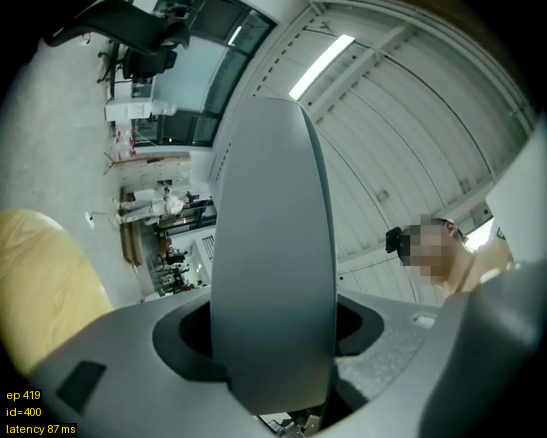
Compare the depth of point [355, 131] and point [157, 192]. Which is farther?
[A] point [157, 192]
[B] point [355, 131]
[A] point [157, 192]
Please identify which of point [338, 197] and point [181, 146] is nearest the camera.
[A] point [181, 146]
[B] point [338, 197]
[B] point [338, 197]
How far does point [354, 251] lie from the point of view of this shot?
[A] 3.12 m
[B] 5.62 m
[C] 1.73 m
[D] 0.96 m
[C] 1.73 m
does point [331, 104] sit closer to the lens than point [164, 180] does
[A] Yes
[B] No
[A] Yes
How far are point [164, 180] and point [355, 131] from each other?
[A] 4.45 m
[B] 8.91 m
[A] 4.45 m
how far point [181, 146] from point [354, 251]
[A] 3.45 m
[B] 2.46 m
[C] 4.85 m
[C] 4.85 m
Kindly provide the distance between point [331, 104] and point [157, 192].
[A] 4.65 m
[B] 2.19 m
[A] 4.65 m
